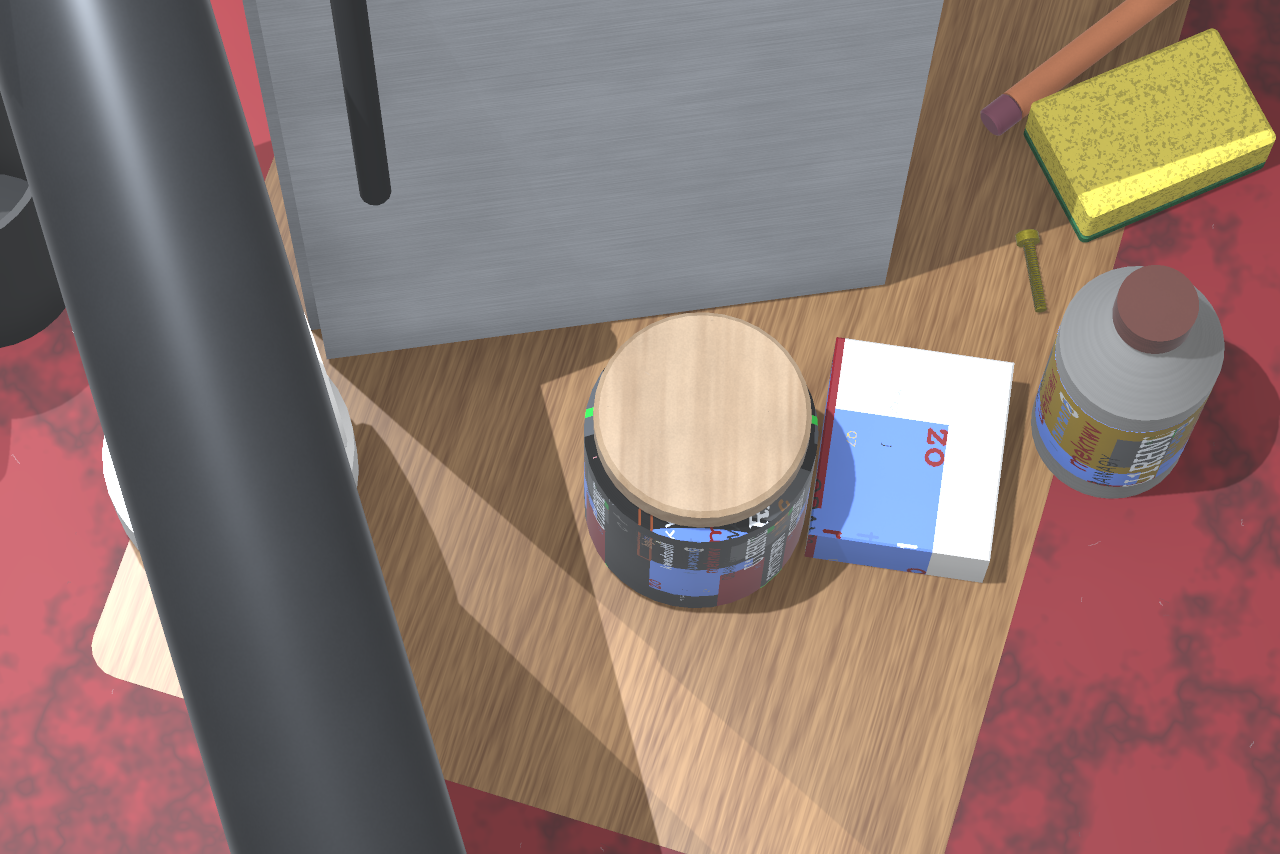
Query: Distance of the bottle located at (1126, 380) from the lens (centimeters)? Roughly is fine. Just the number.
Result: 133
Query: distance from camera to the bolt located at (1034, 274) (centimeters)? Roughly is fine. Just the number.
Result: 145
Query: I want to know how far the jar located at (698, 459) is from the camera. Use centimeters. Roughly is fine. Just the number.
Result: 131
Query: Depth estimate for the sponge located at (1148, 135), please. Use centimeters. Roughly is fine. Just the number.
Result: 145
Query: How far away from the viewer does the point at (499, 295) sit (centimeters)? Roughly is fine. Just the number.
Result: 140
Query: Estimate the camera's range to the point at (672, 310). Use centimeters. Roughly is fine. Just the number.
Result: 145
